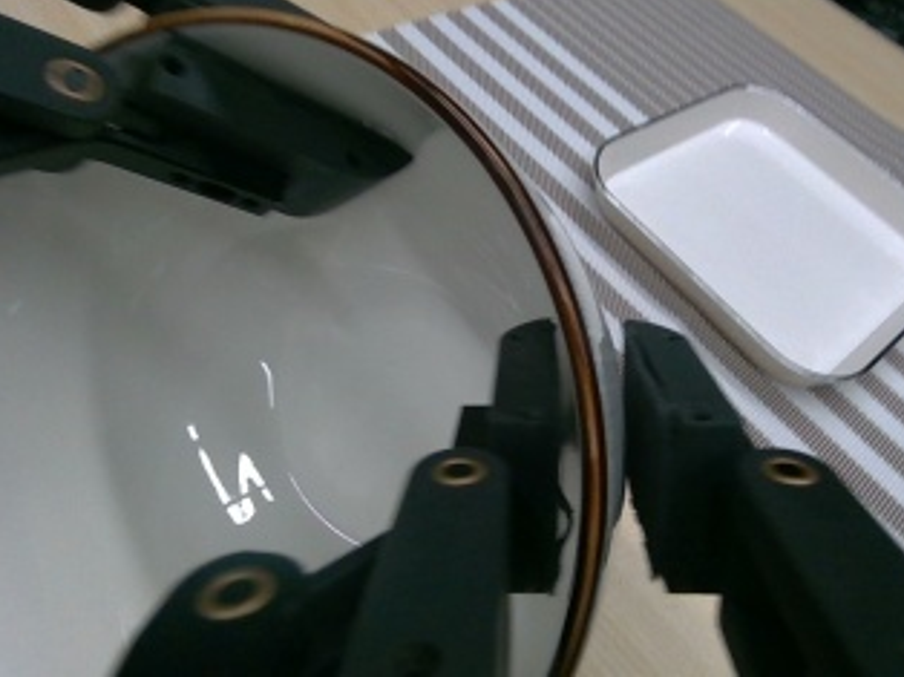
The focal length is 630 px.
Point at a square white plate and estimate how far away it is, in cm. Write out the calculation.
Location: (807, 252)
Edge pixels: (670, 116), (895, 335)
Span in pixels = √((895 − 670)² + (335 − 116)²) = 314 px
Real span ≈ 15.1 cm
Depth = focal length × real span / span in pixels = 630 × 15.1 / 314 = 30.3 cm
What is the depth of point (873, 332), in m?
0.28
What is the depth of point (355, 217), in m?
0.12
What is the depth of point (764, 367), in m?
0.26
